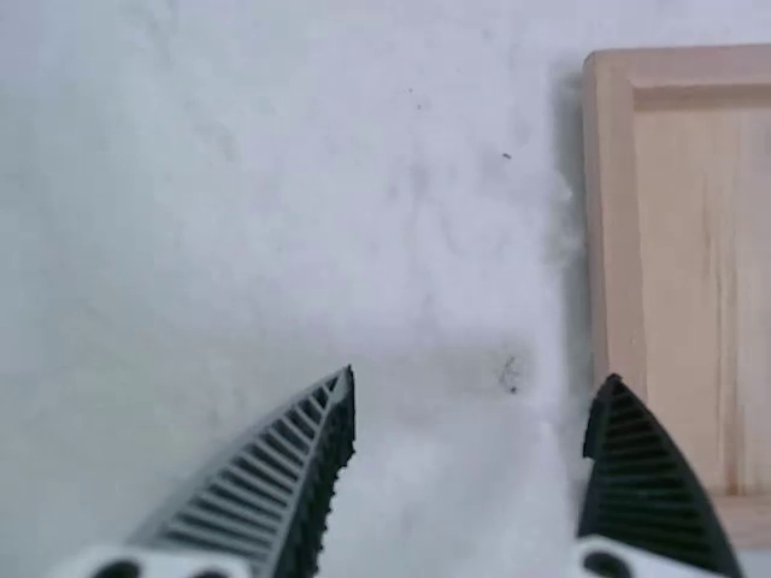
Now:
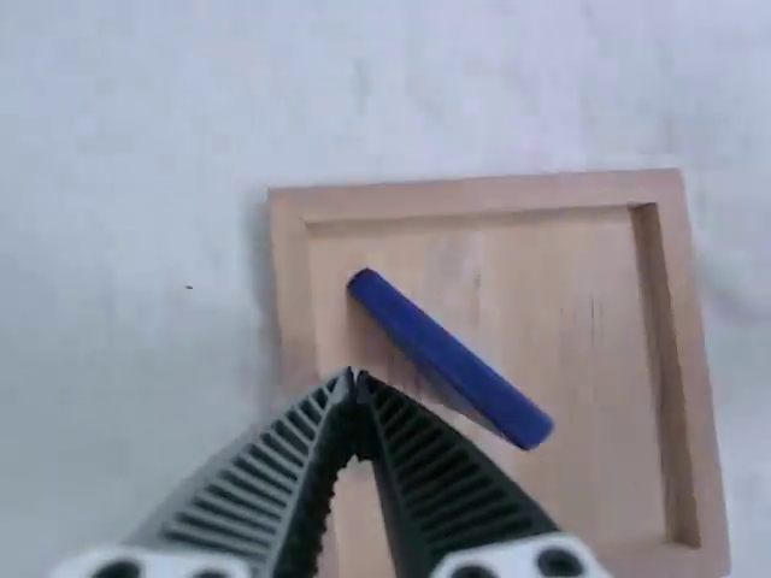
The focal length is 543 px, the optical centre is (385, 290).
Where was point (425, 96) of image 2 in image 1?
out of view
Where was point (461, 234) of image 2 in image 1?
out of view
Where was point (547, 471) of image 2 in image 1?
out of view
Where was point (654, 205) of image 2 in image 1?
out of view
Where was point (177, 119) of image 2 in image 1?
out of view
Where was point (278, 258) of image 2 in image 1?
[603, 129]
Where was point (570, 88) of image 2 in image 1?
out of view
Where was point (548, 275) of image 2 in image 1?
out of view
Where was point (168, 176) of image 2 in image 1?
[472, 43]
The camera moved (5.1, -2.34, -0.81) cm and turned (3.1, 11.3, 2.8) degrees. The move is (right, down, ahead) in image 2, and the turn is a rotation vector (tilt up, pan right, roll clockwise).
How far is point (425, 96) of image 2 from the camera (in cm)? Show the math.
In image 1: out of view, so can't triangulate
Depth ≈ 16.6 cm
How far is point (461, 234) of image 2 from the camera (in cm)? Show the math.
In image 1: out of view, so can't triangulate
Depth ≈ 16.1 cm
